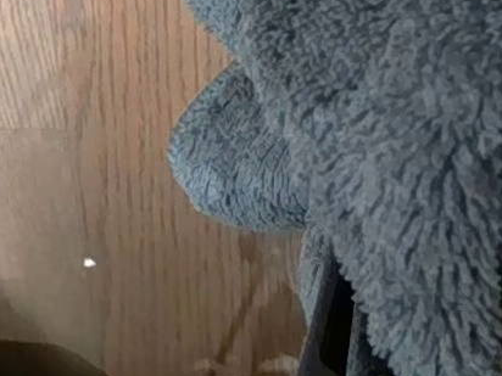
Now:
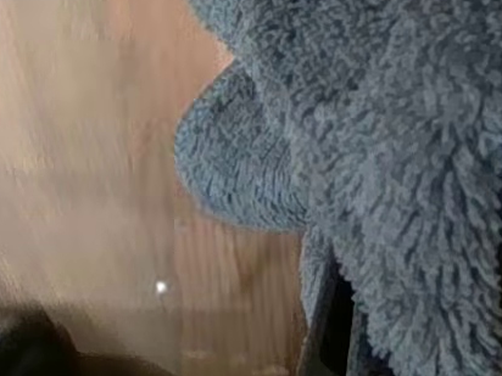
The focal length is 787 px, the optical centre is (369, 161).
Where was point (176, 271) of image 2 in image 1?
[106, 246]
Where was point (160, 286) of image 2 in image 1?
[88, 263]
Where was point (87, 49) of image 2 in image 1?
out of view
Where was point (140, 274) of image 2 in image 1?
[67, 248]
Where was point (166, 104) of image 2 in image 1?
[108, 53]
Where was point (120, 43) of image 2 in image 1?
out of view
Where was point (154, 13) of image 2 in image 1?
out of view
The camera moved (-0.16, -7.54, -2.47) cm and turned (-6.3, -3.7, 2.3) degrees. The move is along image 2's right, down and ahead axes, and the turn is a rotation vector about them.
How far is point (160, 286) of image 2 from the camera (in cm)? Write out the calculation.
Match in image 1: (88, 263)
Lens distortion: small
Without the rotation = (88, 263) rotated by (6.3, 3.7, -2.3) degrees = (149, 185)
Shift in y = 185 - 286 = -101 px
Pixels from centre = 185 - 161 = 24 px
Depth = (focal length · move down - pixels from centre · move ahead) / shift = (787 · (-7.54) - 24 · (-2.47)) / (-101) = (-5933.98 - (-59.28)) / (-101) = -5874.7 / (-101) = 58.2 cm
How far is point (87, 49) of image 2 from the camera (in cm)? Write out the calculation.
Match in image 1: out of view, so can't triangulate
Depth by eye ≈ 48.3 cm
